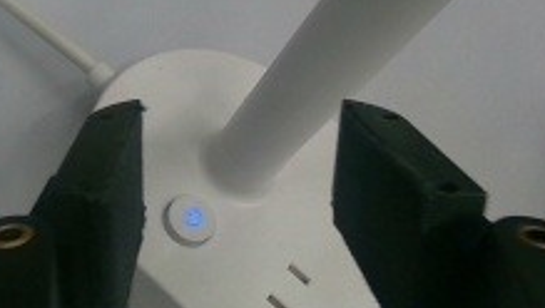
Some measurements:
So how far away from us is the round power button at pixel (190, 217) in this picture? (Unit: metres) 0.161m
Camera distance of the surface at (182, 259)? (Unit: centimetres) 15.6cm
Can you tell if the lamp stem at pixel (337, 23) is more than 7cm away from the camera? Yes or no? yes
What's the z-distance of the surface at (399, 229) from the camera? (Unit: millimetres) 84mm
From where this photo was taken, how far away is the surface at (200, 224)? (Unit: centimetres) 16.1cm
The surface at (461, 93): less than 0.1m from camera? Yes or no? no
